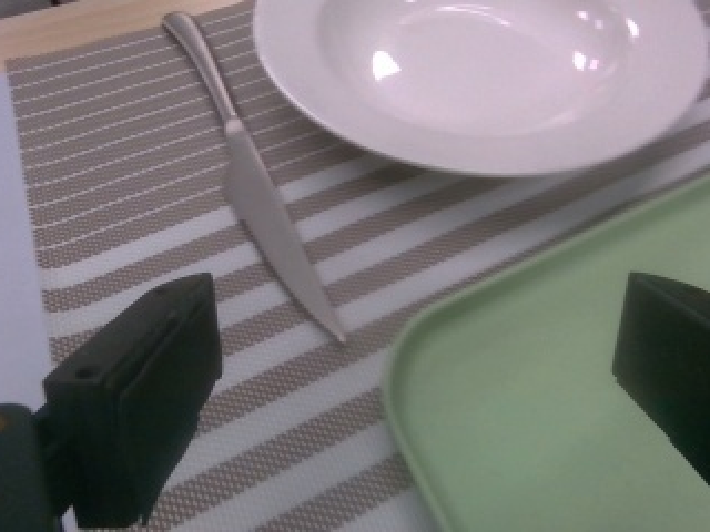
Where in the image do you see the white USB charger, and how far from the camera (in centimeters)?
white USB charger not visible
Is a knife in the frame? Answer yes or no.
yes
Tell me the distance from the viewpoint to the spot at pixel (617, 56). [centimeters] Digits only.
22.9
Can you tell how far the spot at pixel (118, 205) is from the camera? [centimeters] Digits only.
21.3
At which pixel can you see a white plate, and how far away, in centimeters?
(475, 76), 24.5 centimetres
